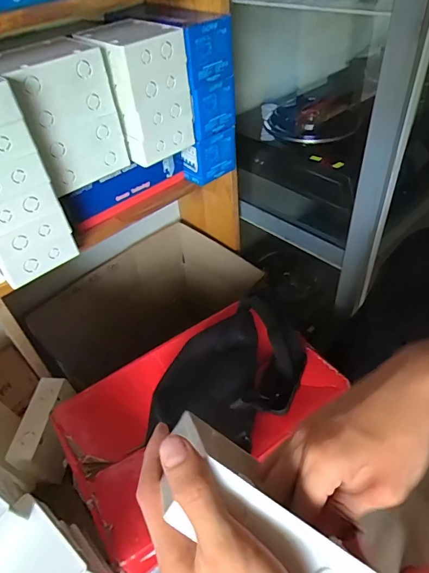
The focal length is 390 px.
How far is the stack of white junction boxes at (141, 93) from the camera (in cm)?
60.1
